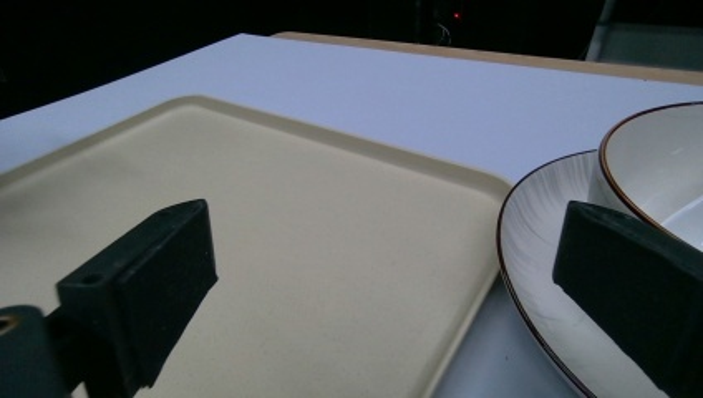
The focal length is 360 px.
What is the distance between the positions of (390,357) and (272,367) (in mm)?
52

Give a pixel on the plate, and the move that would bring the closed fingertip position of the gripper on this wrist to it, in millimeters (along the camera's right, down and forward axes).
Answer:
(539, 266), offset (80, 25, 56)

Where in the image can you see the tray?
(290,206)

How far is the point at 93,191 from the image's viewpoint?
284mm

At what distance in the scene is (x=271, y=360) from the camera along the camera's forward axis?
161 millimetres

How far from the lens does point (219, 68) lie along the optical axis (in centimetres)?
48.7

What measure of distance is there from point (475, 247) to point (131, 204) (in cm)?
24.1

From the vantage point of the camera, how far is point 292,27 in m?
1.26

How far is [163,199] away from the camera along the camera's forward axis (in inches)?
10.48

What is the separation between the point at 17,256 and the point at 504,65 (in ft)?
1.51

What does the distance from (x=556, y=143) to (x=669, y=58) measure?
1418mm

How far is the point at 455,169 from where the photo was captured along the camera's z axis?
239mm

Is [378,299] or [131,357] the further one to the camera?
[378,299]

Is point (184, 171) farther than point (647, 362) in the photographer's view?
Yes

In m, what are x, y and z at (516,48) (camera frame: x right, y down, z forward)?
(0.697, -0.631, 1.508)

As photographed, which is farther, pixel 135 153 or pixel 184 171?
pixel 135 153

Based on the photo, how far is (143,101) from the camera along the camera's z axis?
0.43m

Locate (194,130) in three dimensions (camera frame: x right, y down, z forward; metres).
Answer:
(-0.151, -0.066, 0.348)

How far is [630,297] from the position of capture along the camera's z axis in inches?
2.79
